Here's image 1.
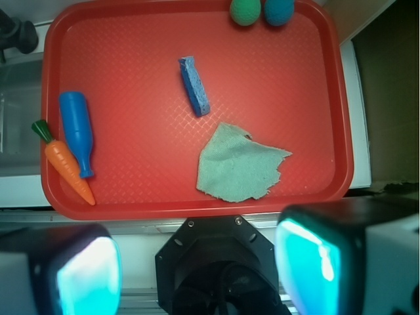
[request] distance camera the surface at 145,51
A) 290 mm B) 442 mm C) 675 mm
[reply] A)
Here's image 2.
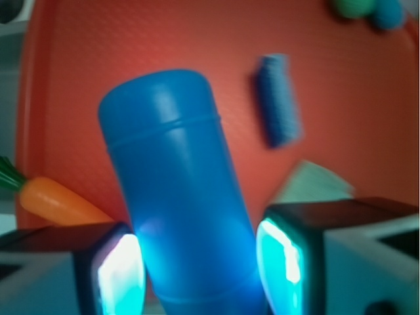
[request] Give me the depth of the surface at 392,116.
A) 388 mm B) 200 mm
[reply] B)
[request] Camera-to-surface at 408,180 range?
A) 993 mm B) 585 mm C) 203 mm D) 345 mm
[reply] C)
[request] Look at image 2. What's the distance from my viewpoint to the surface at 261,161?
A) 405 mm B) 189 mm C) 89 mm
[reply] B)
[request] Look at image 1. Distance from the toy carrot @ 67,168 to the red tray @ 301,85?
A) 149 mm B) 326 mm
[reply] B)
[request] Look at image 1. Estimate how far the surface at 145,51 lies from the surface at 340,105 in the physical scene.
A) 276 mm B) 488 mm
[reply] A)
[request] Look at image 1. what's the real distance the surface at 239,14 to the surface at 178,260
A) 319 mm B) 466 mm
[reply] A)
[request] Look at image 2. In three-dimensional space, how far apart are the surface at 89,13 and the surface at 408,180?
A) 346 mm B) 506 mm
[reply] A)
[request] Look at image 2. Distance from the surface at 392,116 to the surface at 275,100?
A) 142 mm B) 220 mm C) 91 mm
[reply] A)
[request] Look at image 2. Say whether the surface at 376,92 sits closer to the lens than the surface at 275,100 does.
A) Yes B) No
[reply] B)
